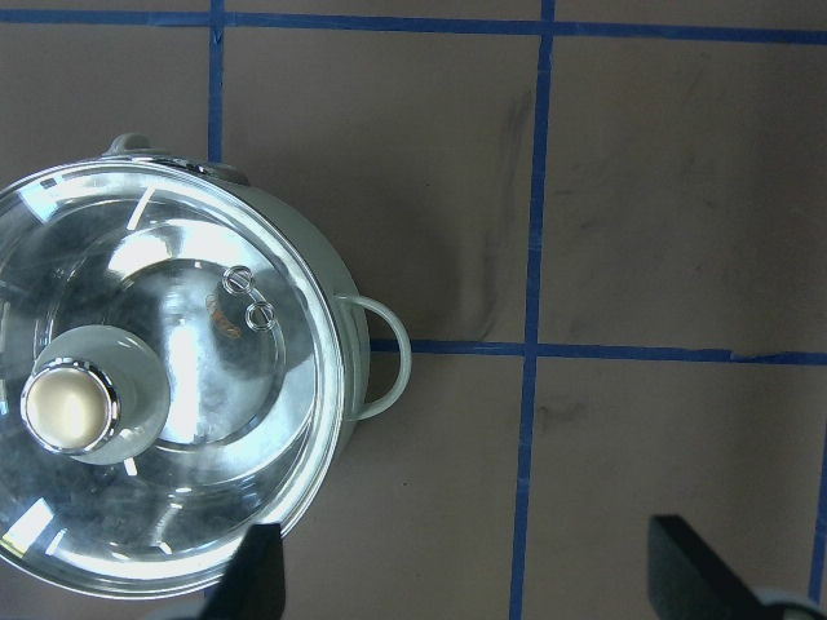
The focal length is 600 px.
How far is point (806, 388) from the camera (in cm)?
45.8
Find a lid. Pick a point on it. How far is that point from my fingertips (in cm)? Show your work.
Where the fingertips would meet: at (461, 530), depth ≈ 16.0 cm
Lid: at (247, 439), depth ≈ 37.8 cm
Ahead = object depth - fingertip depth = 37.8 - 16.0 = 21.8 cm
Right of the fingertips ≈ -12.1 cm
Down from the fingertips ≈ 2.5 cm
Distance = √(ahead² + right² + down²) = √(21.8² + (-12.1)² + 2.5²) = 25.1 cm
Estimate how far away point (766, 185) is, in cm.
44.5
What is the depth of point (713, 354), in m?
0.456
